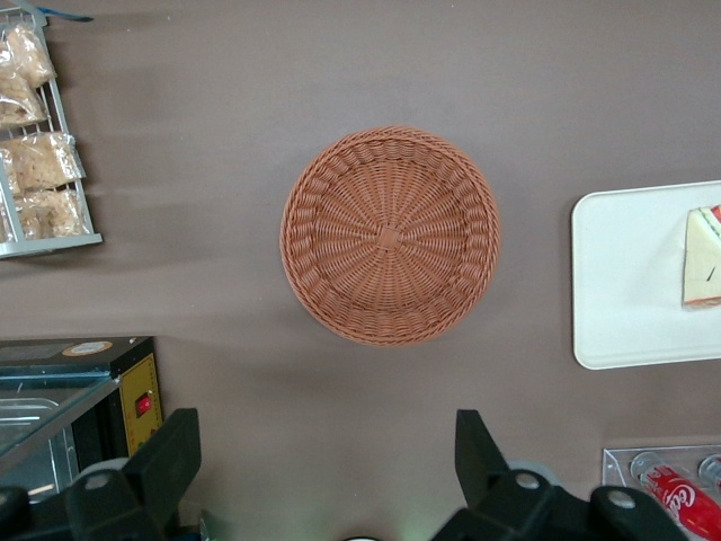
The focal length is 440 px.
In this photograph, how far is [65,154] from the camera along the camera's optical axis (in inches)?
23.05

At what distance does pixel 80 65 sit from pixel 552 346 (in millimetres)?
790

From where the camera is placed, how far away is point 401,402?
68.1 cm

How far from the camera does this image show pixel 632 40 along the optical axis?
591 mm

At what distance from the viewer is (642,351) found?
661 mm

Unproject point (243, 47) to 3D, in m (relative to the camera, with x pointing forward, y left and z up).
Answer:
(0.597, 0.164, 0.314)

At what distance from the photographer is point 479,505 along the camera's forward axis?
93mm

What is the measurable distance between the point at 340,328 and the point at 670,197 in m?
0.51

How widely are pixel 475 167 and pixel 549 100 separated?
0.523 feet

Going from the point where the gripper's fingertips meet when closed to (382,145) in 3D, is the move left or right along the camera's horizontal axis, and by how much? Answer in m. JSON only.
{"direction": "right", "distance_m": 0.037}

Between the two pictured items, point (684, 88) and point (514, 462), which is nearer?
point (684, 88)

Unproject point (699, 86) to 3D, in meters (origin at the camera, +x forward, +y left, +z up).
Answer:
(0.600, -0.462, 0.262)

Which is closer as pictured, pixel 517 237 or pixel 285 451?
pixel 517 237

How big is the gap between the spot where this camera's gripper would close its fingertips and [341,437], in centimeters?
56.6

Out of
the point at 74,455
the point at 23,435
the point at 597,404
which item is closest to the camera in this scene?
the point at 23,435

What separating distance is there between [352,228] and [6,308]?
1.772ft

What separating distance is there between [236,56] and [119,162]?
0.735 ft

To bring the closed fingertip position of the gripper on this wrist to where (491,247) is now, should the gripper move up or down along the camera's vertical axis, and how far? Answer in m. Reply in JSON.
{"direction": "up", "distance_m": 0.091}

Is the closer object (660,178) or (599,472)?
(660,178)

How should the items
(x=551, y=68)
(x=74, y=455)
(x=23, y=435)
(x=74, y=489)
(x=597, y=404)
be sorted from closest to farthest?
(x=74, y=489), (x=23, y=435), (x=74, y=455), (x=551, y=68), (x=597, y=404)

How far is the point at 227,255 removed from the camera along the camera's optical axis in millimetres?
644

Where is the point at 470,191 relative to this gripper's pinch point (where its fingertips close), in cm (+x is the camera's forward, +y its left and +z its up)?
(42.4, -15.6, 16.7)

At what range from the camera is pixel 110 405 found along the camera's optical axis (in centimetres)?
55.1

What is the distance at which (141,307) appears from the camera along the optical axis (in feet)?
2.16

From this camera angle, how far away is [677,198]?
623mm

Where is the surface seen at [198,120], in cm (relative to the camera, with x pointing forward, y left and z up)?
(61.3, 23.2, 22.0)

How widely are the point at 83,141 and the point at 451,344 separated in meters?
0.61
